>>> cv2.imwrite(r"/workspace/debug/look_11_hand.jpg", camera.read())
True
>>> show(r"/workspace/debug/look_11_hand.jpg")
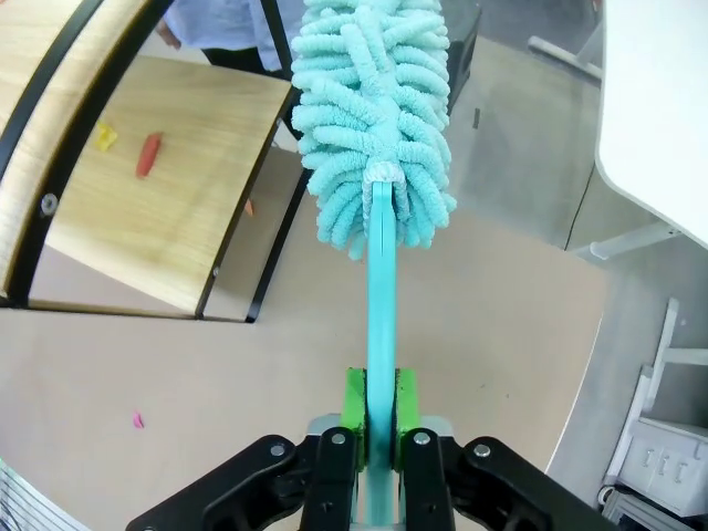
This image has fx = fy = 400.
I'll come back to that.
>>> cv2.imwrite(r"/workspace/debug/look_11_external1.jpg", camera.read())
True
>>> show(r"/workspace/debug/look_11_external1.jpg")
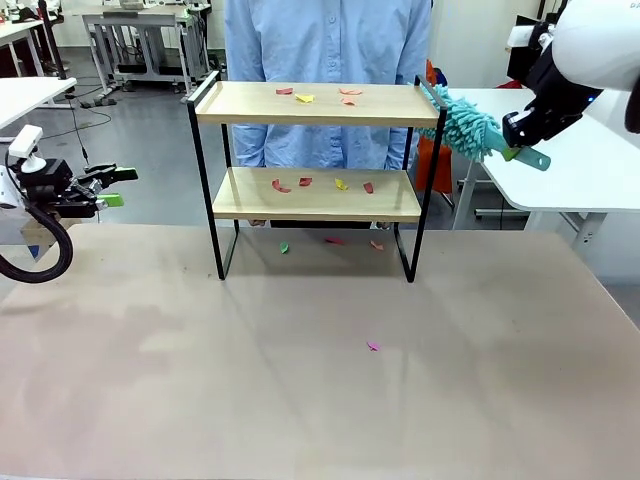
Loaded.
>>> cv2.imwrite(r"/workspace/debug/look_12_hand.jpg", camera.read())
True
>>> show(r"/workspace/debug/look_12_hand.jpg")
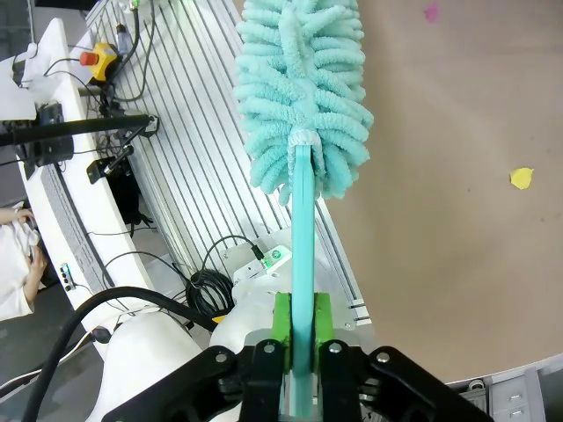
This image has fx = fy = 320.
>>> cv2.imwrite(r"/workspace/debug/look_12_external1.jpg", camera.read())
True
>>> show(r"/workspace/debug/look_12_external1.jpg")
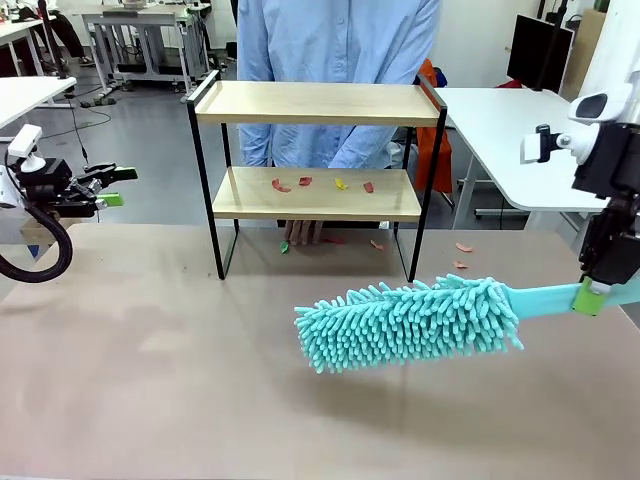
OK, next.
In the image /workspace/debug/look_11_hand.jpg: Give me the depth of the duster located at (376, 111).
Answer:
12.4 centimeters
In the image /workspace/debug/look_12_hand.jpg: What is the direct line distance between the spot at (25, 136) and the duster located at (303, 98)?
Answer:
43.5 centimeters
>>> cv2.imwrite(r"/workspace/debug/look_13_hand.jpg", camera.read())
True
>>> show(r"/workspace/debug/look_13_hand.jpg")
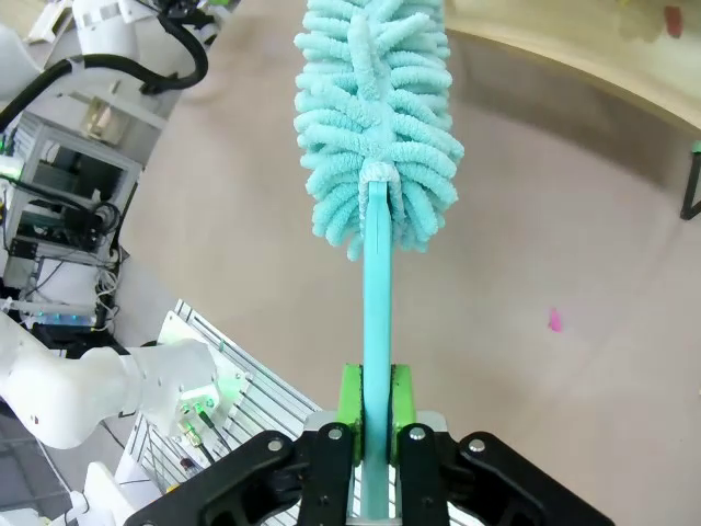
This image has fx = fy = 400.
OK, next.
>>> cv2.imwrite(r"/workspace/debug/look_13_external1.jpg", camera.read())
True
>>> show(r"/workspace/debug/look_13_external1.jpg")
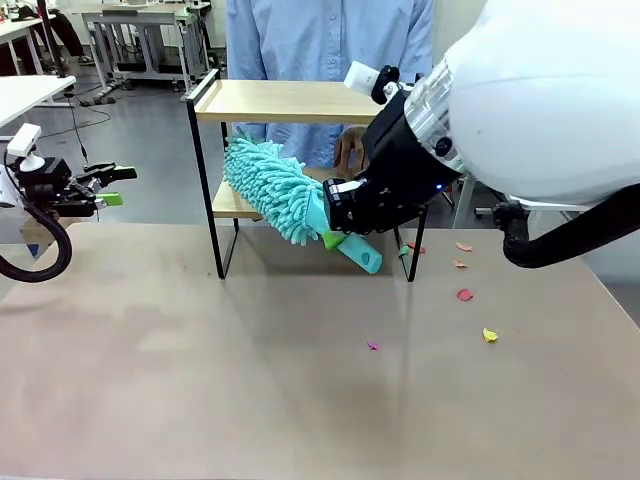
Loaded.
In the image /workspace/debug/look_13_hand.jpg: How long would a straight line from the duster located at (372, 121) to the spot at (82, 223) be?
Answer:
213.4 centimeters
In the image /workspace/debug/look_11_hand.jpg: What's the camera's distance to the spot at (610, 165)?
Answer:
46.0 centimeters
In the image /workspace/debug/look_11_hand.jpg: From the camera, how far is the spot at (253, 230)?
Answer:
44.8 centimeters
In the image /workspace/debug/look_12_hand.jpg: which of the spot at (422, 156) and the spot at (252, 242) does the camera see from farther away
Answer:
the spot at (252, 242)
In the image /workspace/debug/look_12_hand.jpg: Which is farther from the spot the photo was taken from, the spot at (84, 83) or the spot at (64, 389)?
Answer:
the spot at (64, 389)
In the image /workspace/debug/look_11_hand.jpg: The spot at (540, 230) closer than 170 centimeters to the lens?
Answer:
yes
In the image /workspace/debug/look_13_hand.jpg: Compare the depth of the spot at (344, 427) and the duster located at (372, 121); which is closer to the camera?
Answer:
the spot at (344, 427)
